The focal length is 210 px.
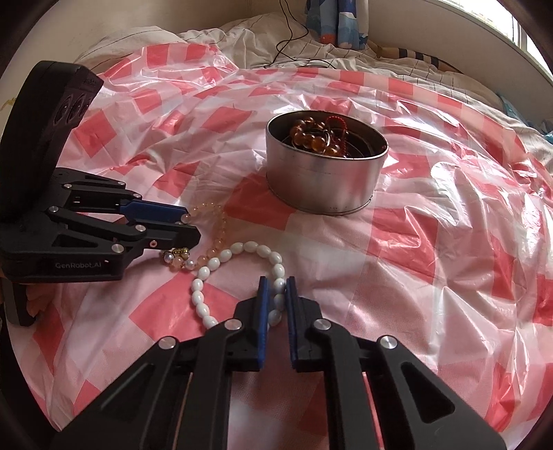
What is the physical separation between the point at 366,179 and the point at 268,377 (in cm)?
13.5

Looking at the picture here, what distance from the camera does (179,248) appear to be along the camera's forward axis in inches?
5.44

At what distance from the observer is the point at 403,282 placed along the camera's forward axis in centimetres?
11.5

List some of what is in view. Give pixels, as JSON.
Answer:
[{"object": "white oval-bead bracelet", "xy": [238, 249]}]

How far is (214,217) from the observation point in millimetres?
162

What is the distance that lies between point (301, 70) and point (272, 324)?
55.1 cm

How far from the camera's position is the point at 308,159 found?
4.98 inches

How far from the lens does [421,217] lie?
139 mm

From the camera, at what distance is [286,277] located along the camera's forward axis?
0.128 metres

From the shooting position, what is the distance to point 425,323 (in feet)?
0.316

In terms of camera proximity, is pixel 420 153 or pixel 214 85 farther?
pixel 214 85

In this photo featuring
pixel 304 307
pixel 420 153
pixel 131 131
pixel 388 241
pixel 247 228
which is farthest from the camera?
pixel 131 131

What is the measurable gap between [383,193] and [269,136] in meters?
0.108

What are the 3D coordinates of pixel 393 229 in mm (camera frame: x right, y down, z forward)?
(84, -2, 138)

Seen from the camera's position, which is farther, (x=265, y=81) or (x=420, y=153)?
(x=265, y=81)

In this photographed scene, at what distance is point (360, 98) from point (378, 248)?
0.301 meters

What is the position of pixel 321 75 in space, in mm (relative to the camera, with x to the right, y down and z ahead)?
(105, -369, 394)

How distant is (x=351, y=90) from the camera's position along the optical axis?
11.95 inches
